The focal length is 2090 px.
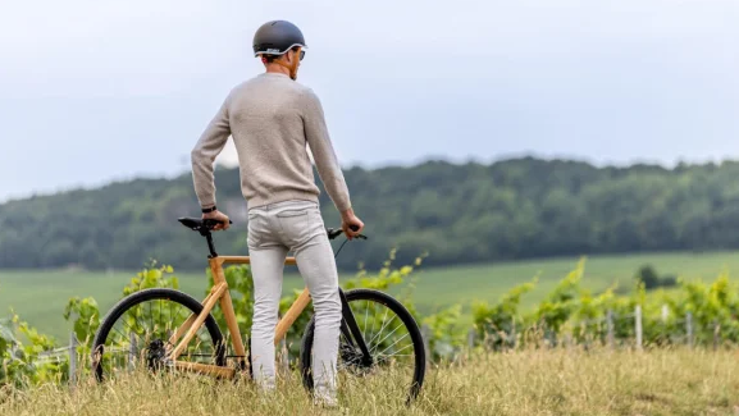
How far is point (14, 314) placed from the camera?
1558 cm

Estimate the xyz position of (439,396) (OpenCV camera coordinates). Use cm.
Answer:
(42, 111, 1237)

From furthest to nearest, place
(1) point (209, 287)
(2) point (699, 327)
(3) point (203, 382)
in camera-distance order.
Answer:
(2) point (699, 327)
(1) point (209, 287)
(3) point (203, 382)

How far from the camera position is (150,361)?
1129 centimetres

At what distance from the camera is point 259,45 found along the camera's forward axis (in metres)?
11.0

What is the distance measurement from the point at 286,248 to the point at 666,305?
103ft

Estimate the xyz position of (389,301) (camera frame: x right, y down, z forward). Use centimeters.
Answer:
(12, 55, 1233)

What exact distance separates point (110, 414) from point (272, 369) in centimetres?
159

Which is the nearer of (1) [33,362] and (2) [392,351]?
(2) [392,351]

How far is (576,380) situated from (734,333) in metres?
22.1

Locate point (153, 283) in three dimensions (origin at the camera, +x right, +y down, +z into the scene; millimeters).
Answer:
(-1916, 669, 18519)

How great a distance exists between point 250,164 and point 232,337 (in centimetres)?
122

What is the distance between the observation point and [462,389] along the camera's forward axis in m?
12.8

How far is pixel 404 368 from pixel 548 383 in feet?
10.7

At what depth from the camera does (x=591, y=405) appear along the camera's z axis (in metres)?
15.3

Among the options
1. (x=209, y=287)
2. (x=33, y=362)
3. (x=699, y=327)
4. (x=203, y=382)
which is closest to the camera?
(x=203, y=382)

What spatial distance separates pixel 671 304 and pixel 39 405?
31.7 meters

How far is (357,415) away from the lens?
11.0 meters

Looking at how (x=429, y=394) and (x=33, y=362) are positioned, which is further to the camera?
(x=33, y=362)

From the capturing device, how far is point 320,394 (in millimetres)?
11359

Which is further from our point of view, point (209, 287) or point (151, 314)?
point (209, 287)

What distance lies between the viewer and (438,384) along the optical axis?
1268 centimetres

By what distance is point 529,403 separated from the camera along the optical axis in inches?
569
